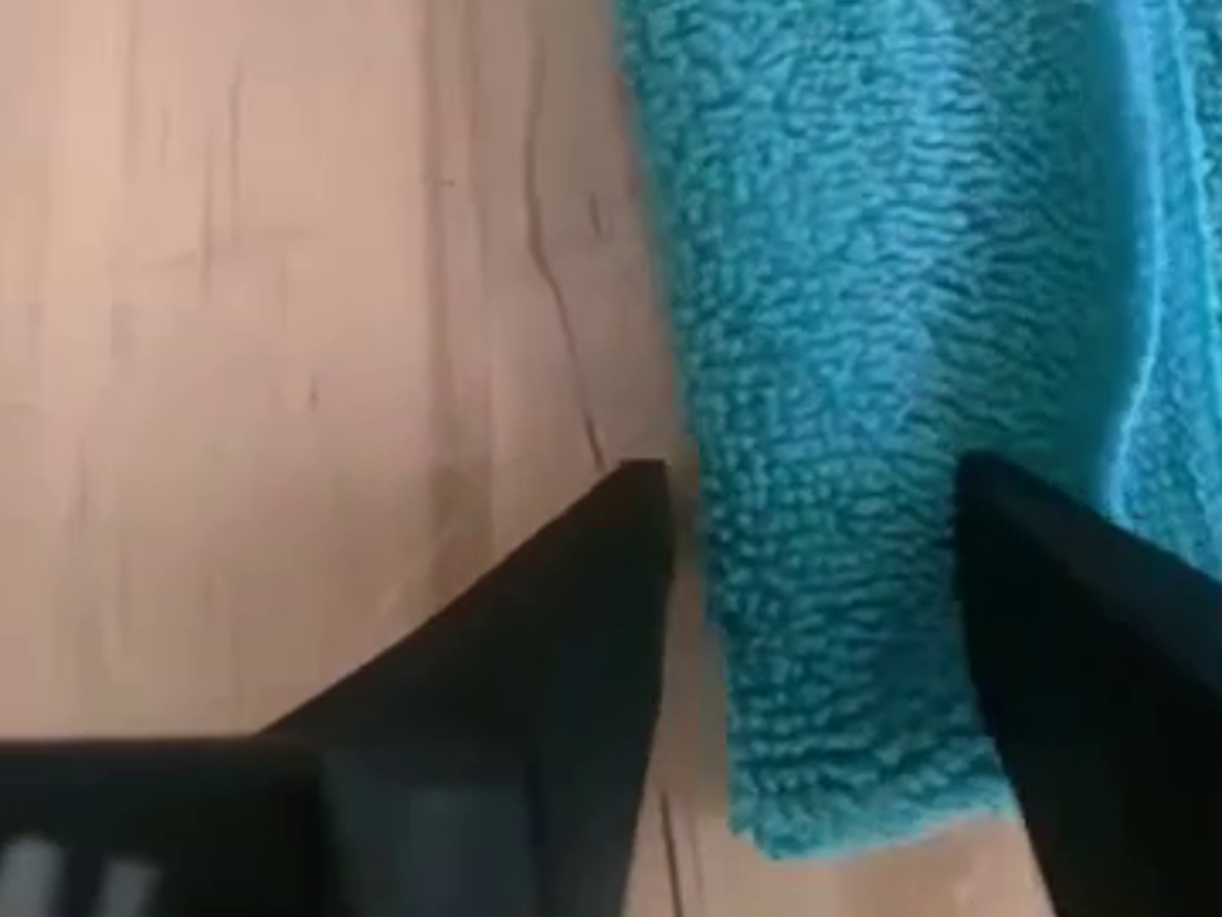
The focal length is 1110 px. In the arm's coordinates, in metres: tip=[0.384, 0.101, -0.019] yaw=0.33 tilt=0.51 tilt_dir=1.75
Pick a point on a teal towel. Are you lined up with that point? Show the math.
Teal towel: pixel (1210, 28)
Spot straight below the gripper: (811, 507)
Error right in the image ≈ 0.041 m
Error up in the image ≈ 0.048 m
Image right, in the arm's axes = (cos(yaw), sin(yaw)) = (cos(0.33), sin(0.33)) = (0.946, 0.324)
Image up, in the arm's axes = (-sin(yaw), cos(yaw)) = (-0.324, 0.946)
Move = error right × image right + error up × image up = 0.041 × (0.946, 0.324) + 0.048 × (-0.324, 0.946) = (0.023, 0.059) m
Target = tip + move = (0.384, 0.101) + (0.023, 0.059) = (0.407, 0.160) m
Length of the move = √(0.023² + 0.059²) = 0.063 m
Lined up (within 0.02 m)? 0.063 ≥ 0.02, so no
